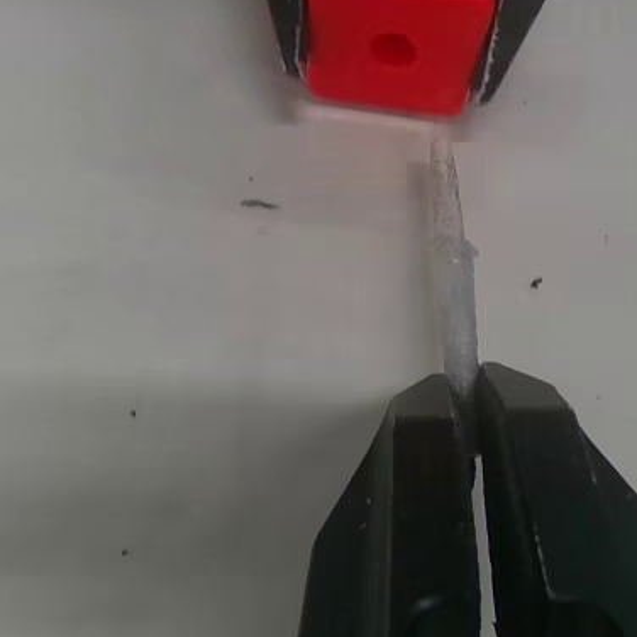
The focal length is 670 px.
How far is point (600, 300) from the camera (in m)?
0.12
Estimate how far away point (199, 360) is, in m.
0.11
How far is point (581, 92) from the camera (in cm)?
13.2
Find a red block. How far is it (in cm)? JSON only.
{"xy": [392, 19], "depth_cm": 10.2}
